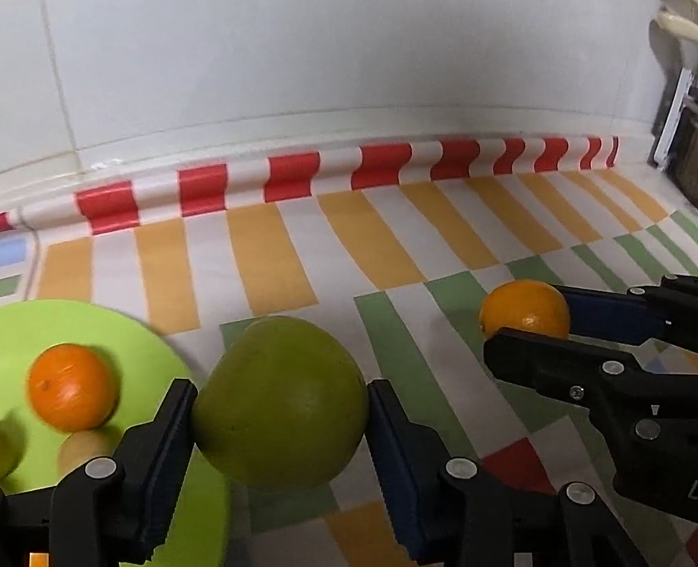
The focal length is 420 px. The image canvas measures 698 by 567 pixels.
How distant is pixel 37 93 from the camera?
0.199 m

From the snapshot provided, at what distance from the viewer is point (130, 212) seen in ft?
0.882

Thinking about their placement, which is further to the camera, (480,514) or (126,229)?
(126,229)

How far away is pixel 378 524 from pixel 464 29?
13.70 inches

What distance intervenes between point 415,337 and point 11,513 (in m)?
0.204

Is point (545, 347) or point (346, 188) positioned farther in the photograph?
point (346, 188)

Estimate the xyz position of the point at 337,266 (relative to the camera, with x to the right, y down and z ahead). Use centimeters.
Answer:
(-0.7, -1.0, 26.5)

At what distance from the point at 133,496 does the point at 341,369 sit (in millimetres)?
59

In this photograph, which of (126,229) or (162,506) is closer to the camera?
(162,506)

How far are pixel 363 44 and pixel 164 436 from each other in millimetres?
290

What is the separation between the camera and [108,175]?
0.820 ft

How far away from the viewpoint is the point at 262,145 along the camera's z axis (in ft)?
0.956

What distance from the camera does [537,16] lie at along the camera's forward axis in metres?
0.305

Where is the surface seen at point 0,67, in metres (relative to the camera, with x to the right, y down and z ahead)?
(-0.217, -0.143, 0.173)

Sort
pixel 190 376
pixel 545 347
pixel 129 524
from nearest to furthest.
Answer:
pixel 129 524 → pixel 545 347 → pixel 190 376

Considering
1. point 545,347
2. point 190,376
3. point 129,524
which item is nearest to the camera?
point 129,524

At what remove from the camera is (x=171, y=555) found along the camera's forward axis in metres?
0.120

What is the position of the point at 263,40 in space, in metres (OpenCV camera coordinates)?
(-0.052, -0.165, 0.246)

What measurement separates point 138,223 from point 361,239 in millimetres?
161

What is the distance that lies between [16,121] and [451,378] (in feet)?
1.047

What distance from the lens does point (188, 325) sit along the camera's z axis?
0.218 meters

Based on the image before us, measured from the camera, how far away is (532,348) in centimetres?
12.8

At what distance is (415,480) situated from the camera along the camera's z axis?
79 mm
